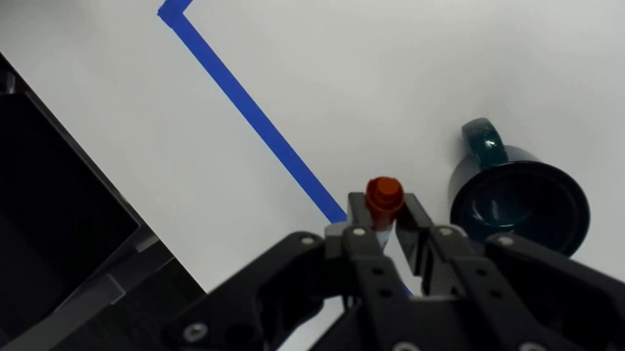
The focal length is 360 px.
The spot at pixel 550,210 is 53 millimetres above the work surface.
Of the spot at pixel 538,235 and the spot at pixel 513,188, the spot at pixel 513,188 is lower.
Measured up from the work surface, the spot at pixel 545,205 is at 45 millimetres.
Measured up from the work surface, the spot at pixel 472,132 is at 62 millimetres.
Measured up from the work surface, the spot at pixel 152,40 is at 0 millimetres.
